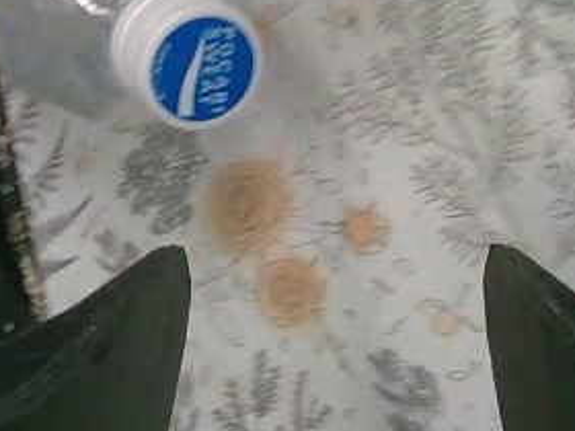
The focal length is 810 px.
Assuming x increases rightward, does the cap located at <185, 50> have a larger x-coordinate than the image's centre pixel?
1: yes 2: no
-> 2
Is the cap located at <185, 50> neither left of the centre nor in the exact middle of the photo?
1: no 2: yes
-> 1
